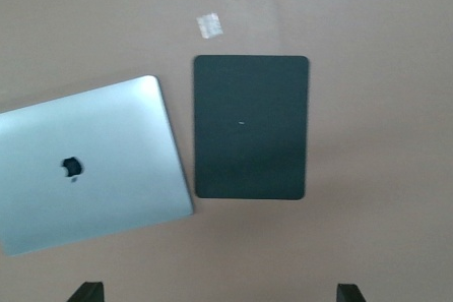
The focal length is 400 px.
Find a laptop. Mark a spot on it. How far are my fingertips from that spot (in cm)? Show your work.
Where the fingertips would meet: pixel (221, 292), depth ≈ 16.4 cm
Laptop: pixel (83, 165), depth ≈ 56.2 cm
Forward = object depth - fingertip depth = 56.2 - 16.4 = 39.8 cm
Right of the fingertips ≈ -22.2 cm
Down from the fingertips ≈ -3.1 cm
Straight-line distance = √(forward² + right² + down²) = √(39.8² + (-22.2)² + (-3.1)²) = 45.7 cm
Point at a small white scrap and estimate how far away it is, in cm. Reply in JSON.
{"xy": [209, 22], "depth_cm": 53.4}
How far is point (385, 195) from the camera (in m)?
0.577
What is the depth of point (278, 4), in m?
0.527
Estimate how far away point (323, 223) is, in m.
0.588
